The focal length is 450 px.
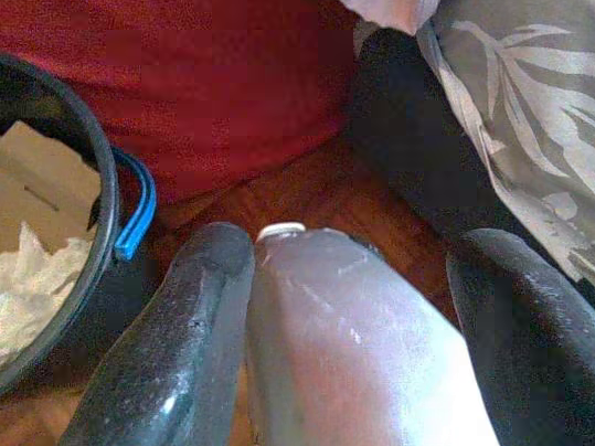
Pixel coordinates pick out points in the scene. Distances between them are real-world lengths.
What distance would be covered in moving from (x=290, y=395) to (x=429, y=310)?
0.049 m

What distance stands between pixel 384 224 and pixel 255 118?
22.9 cm

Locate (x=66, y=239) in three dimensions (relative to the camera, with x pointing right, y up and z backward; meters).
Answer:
(-0.226, -0.016, -0.445)

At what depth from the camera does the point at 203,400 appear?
0.203 feet

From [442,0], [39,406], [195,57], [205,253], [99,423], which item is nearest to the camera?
[99,423]

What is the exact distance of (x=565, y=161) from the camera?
0.340m

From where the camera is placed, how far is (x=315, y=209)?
630 millimetres

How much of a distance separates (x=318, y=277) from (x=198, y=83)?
36.7cm

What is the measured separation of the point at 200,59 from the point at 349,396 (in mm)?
408

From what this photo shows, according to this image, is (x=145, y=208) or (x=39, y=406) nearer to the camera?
(x=145, y=208)

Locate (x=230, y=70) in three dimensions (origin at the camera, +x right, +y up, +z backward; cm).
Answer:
(-7.2, 16.1, -47.5)

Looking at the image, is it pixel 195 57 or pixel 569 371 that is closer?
pixel 569 371

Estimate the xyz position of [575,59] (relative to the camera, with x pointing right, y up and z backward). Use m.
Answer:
(0.192, 0.113, -0.297)

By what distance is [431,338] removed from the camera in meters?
0.121

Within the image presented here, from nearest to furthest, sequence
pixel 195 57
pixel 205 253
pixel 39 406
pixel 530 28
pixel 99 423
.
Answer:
pixel 99 423, pixel 205 253, pixel 530 28, pixel 195 57, pixel 39 406

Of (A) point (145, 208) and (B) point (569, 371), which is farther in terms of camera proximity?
(A) point (145, 208)

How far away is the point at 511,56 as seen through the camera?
336mm

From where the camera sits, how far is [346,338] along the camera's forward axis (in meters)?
0.123

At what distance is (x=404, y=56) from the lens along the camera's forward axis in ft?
1.455

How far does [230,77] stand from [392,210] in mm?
289

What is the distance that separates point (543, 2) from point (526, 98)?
70mm

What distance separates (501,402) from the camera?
7.6cm

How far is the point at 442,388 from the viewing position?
0.106 metres
